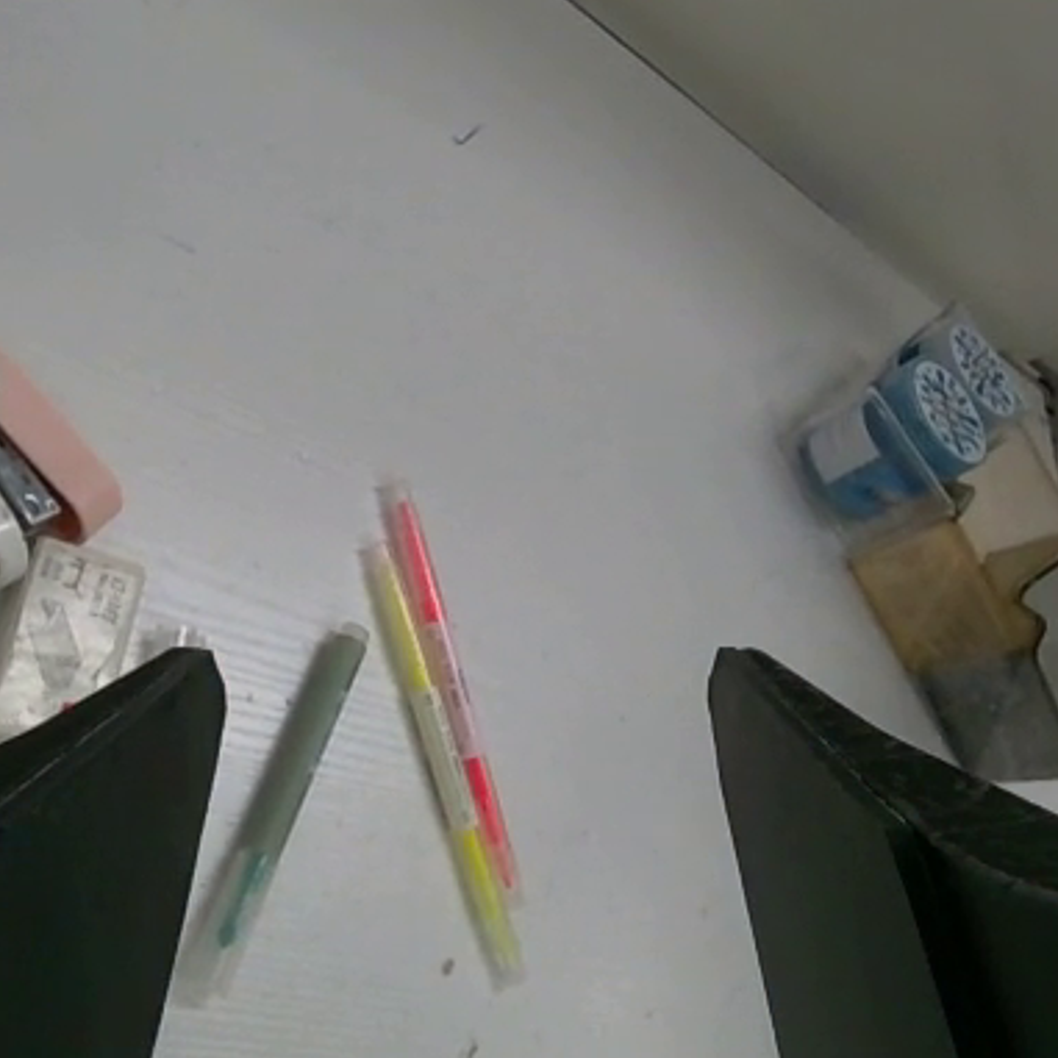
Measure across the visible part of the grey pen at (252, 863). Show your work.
True size: about 12.0 cm
Edges: (190, 1004), (357, 626)
Size in the image = sqrt((357 - 190)^2 + (1004 - 626)^2) = 413 px
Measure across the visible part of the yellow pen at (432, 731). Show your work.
True size: about 15.1 cm
Edges: (374, 546), (511, 980)
Size in the image = sqrt((511 - 374)^2 + (980 - 546)^2) = 455 px
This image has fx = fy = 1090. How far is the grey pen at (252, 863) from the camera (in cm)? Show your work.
Distance = focal length * true size / size in the image = 1090 * 12.0 / 413 = 31.7 cm
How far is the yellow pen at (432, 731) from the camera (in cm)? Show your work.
Distance = focal length * true size / size in the image = 1090 * 15.1 / 455 = 36.2 cm
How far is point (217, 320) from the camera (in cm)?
36.1
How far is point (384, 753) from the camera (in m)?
0.351
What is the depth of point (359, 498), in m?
0.378
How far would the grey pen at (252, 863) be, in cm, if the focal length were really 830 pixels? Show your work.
Distance = focal length * true size / size in the image = 830 * 12.0 / 413 = 24.1 cm
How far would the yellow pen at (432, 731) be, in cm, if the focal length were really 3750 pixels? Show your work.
Distance = focal length * true size / size in the image = 3750 * 15.1 / 455 = 124.5 cm
